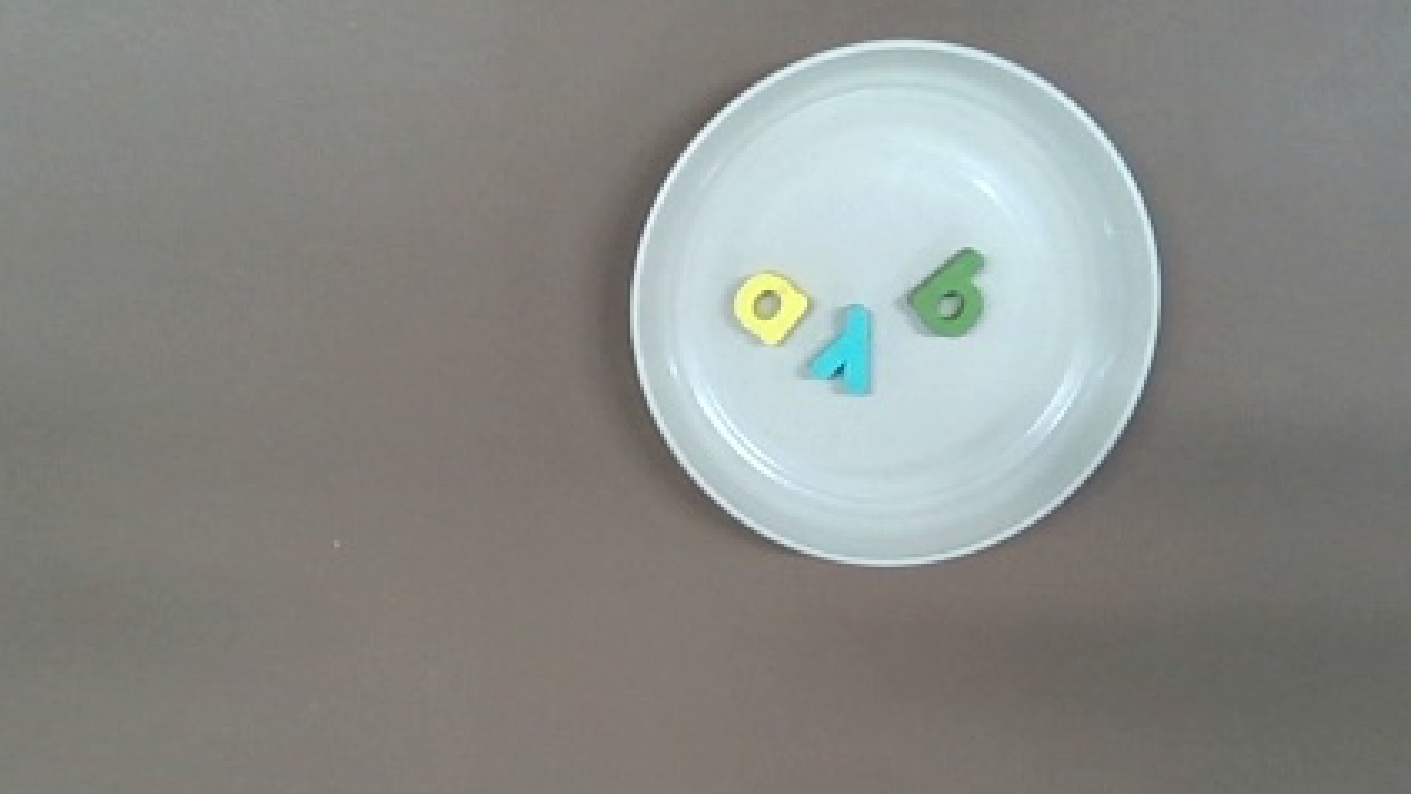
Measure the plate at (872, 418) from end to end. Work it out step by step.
True size ~ 19.8 cm
Edges: (632, 303), (1159, 303)
Apparent size = 1159 - 632 = 527 px
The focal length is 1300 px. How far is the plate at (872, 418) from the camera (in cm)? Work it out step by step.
Distance = focal length * true size / apparent size = 1300 * 19.8 / 527 = 48.8 cm
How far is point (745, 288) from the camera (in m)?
0.499
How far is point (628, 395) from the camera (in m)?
0.518
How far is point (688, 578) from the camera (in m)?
0.536
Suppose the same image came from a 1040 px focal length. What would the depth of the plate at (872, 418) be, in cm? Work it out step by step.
Distance = focal length * true size / apparent size = 1040 * 19.8 / 527 = 39.1 cm
